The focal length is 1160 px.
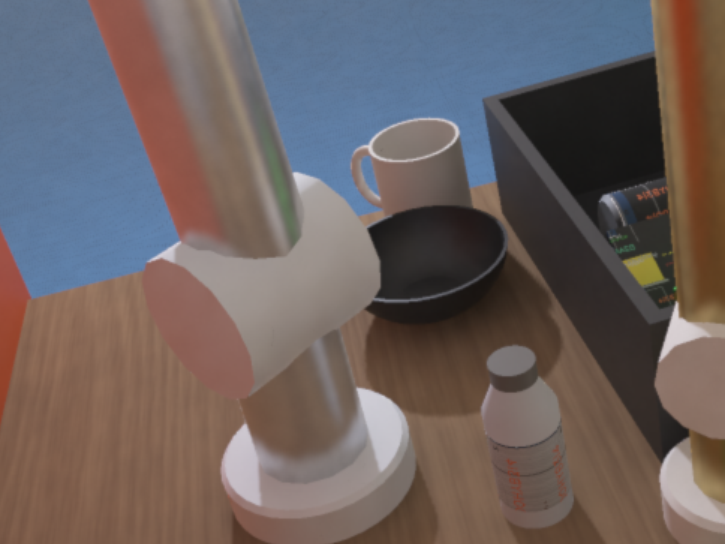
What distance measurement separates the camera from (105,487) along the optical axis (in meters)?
0.882

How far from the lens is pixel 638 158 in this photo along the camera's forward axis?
1079 millimetres

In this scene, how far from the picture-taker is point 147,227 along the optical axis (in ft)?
9.429

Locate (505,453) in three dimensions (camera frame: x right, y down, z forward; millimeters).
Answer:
(89, 113, 722)

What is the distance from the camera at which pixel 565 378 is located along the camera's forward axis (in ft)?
2.859

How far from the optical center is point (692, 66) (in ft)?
1.770

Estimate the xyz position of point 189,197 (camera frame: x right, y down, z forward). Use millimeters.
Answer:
(-100, -43, 675)

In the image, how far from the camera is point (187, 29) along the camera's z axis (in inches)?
24.61

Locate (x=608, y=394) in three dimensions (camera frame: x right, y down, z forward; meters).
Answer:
(0.180, 0.090, 0.845)

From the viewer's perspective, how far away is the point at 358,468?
785 mm

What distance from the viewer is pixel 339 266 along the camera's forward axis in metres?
0.719

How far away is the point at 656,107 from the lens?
1.055 m
